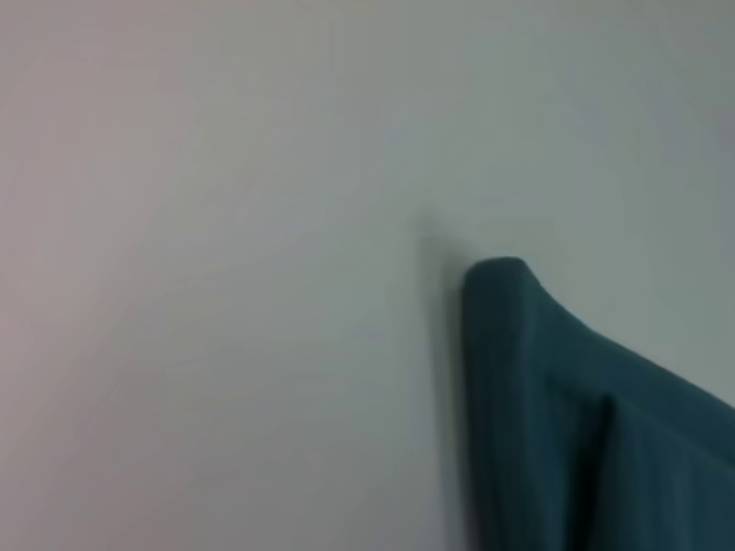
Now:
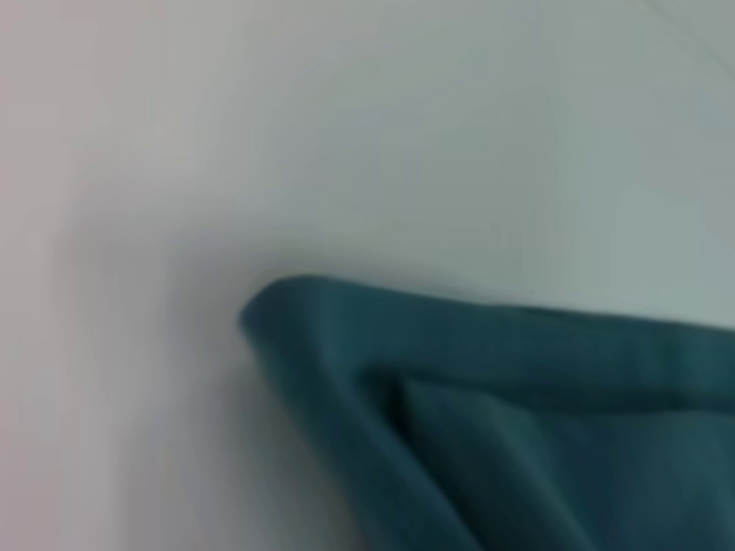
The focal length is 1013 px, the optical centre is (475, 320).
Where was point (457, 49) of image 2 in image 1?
[612, 146]
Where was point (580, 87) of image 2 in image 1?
[700, 209]
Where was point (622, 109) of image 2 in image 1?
[730, 238]
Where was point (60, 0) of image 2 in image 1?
[332, 8]
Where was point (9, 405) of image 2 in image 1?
[275, 348]
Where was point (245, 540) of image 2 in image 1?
[453, 542]
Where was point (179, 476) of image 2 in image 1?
[403, 461]
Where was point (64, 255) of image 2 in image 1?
[324, 225]
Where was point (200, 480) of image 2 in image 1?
[420, 470]
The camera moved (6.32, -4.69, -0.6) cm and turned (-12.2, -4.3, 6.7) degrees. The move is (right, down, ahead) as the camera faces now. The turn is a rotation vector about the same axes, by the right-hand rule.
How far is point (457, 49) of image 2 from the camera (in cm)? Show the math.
Same point in image 1: (612, 146)
Lens distortion: small
With the camera's turn undone = (612, 146) rotated by (12.2, 4.3, -6.7) degrees = (666, -113)
Parallax in x = 666 - 457 = 209 px
Pixels from centre = 666 - 475 = 191 px
Depth = (focal length * move right - pixels from centre * move ahead) / parallax = (1013 * 6.32 - 191 * (-0.6)) / 209 = (6402.16 - (-114.6)) / 209 = 6516.76 / 209 = 31.2 cm
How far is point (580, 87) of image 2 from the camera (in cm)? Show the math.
Same point in image 1: (700, 209)
Lens distortion: small
With the camera's turn undone = (700, 209) rotated by (12.2, 4.3, -6.7) degrees = (766, -55)
Parallax in x = 766 - 580 = 186 px
Pixels from centre = 766 - 475 = 291 px
Depth = (focal length * move right - pixels from centre * move ahead) / parallax = (1013 * 6.32 - 291 * (-0.6)) / 186 = (6402.16 - (-174.6)) / 186 = 6576.76 / 186 = 35.4 cm
